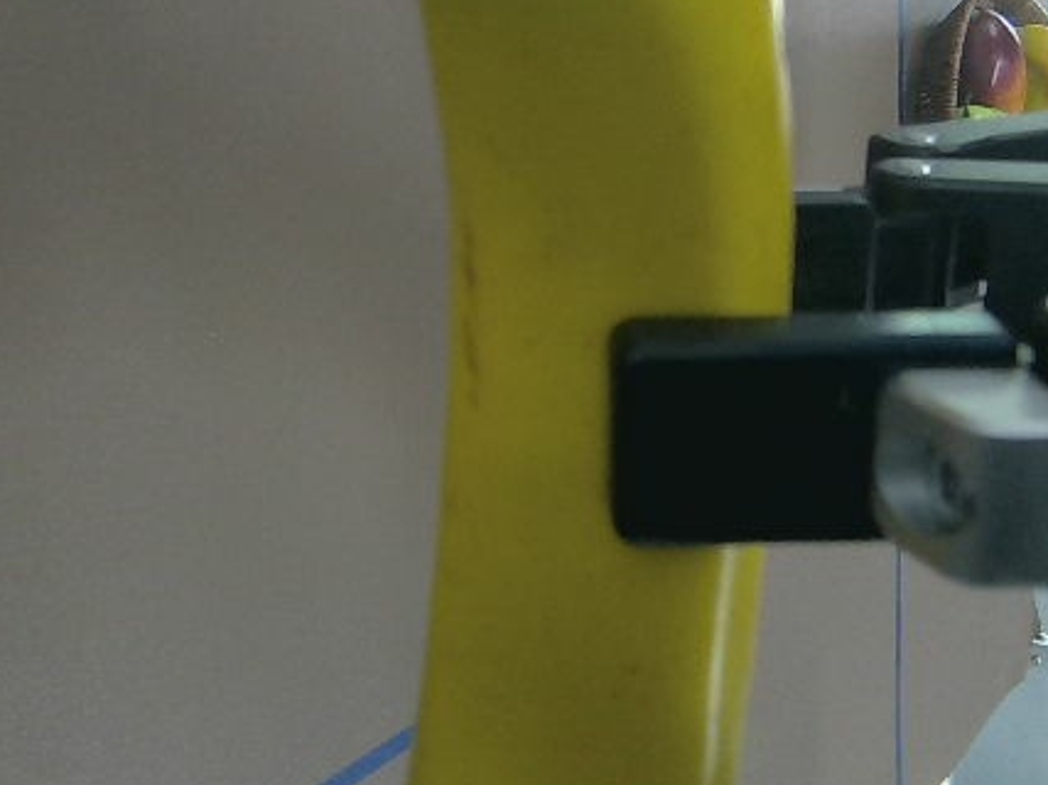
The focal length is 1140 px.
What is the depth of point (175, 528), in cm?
41.7
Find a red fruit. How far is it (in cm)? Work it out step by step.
Pixel: (992, 79)
Opposite edges: (960, 60), (1024, 60)
Size in the image = 1024 - 960 = 64 px
Physical size ≈ 5.1 cm
Depth = focal length · physical size / size in the image = 1140 · 5.1 / 64 = 90.8 cm
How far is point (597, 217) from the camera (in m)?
0.108
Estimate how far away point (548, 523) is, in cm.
11.3
